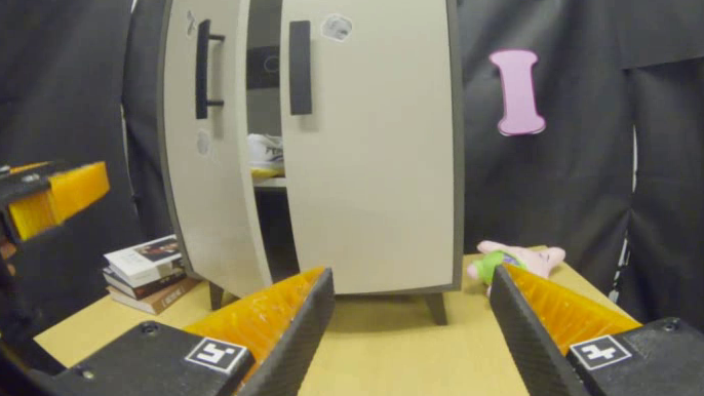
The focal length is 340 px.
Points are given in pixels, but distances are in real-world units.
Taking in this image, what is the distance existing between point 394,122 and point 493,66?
0.697 metres

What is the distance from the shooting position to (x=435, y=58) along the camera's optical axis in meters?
0.422

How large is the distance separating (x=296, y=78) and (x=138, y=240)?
118.0 centimetres

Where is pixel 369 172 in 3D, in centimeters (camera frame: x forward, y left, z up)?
(47.1, -2.6, 4.1)

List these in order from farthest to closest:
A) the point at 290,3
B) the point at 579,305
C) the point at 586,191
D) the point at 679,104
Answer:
the point at 586,191
the point at 679,104
the point at 290,3
the point at 579,305

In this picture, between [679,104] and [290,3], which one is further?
[679,104]

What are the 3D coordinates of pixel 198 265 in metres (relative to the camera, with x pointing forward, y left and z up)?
(0.555, 0.287, -0.151)

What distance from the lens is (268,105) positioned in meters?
0.753

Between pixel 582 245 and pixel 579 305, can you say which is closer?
pixel 579 305

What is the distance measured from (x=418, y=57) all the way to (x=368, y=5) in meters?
0.116

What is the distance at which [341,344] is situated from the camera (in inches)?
21.42

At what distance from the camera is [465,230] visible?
1043 millimetres

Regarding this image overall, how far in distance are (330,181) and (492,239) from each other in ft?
2.537

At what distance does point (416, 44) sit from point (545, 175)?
792 millimetres

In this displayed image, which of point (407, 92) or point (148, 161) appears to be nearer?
point (407, 92)

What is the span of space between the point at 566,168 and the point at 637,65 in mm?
501

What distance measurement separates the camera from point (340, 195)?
1.588 feet

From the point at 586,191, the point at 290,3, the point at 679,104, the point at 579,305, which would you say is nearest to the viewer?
the point at 579,305

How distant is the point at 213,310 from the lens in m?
0.629

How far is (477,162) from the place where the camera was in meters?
0.986

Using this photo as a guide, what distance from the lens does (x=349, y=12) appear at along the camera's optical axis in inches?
15.55

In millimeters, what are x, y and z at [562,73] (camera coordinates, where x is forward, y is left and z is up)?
(853, -700, 454)

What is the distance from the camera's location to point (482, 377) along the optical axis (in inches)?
16.14
